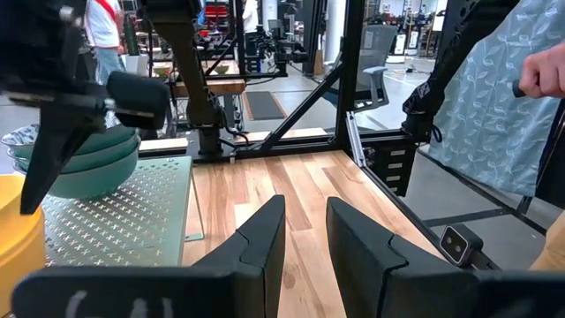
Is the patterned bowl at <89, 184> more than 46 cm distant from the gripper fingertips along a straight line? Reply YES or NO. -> NO
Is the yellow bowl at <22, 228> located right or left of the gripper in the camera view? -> left
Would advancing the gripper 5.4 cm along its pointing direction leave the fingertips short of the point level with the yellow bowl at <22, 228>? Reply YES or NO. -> YES
